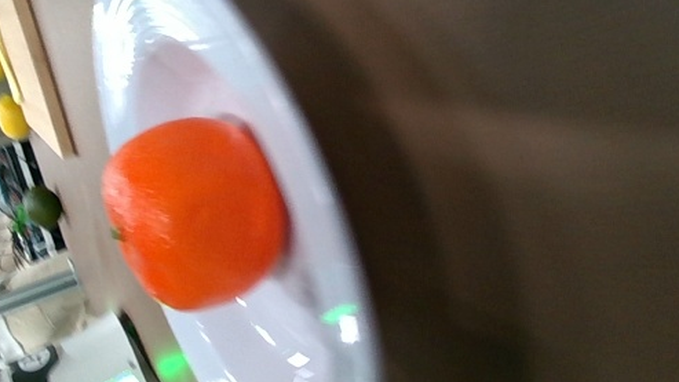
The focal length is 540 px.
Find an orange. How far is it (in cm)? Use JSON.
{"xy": [194, 230], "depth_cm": 17.5}
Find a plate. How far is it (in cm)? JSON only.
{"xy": [295, 349], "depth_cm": 22.0}
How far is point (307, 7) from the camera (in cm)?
16.2
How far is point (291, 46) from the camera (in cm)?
17.5
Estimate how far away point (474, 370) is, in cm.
15.0
